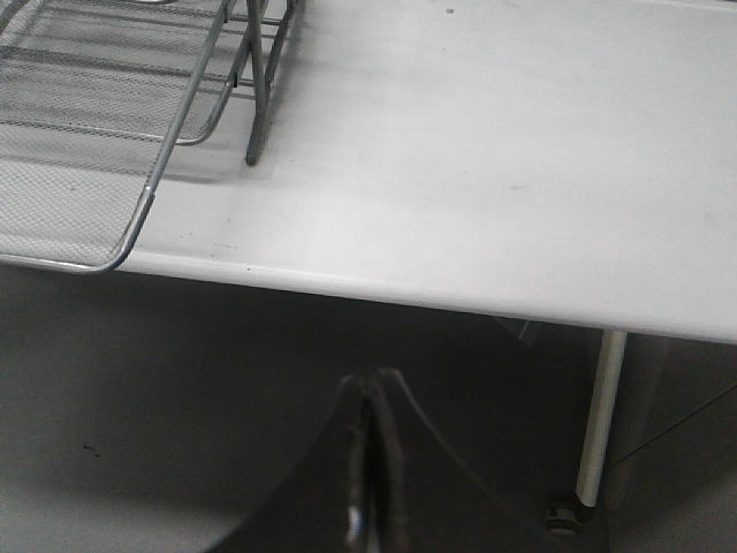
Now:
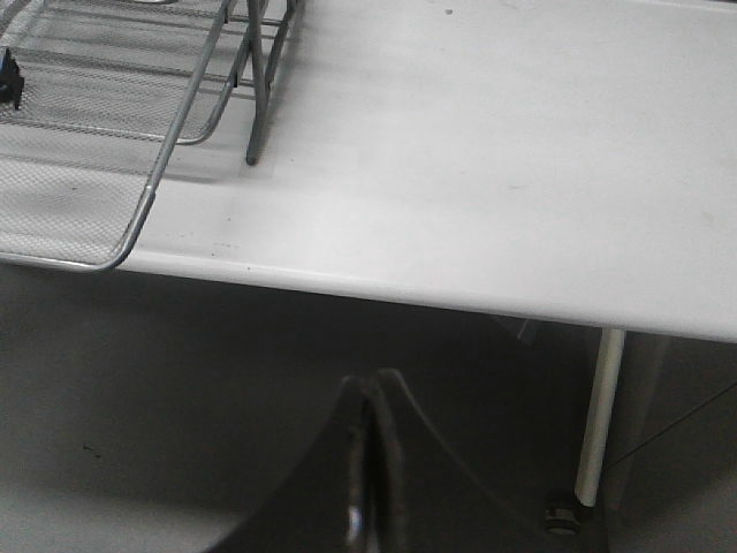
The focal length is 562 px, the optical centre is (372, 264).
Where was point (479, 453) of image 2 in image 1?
[480, 453]
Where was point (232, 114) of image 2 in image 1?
[232, 114]
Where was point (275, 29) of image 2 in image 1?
[276, 28]
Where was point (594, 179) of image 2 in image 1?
[596, 179]
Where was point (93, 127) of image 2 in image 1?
[92, 127]
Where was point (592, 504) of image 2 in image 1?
[593, 504]
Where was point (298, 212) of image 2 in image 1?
[298, 213]
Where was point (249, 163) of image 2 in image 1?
[248, 163]
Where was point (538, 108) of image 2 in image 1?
[539, 108]
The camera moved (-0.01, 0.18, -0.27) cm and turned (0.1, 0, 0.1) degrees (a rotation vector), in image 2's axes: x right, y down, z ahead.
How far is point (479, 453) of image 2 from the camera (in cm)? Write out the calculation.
Match in image 1: (480, 453)
Lens distortion: small
Without the rotation = (480, 453) rotated by (-0.1, 0, -0.1) degrees = (480, 454)
Disparity in x = 480 - 479 = 1 px, too small to triangulate
Estimated depth ≈ 106.1 cm
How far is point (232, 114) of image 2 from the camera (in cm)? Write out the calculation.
Match in image 1: (232, 114)
Lens distortion: small
Without the rotation = (232, 114) rotated by (-0.1, 0, -0.1) degrees = (232, 115)
Disparity in y = 115 - 114 = 1 px, too small to triangulate
Estimated depth ≈ 54.5 cm
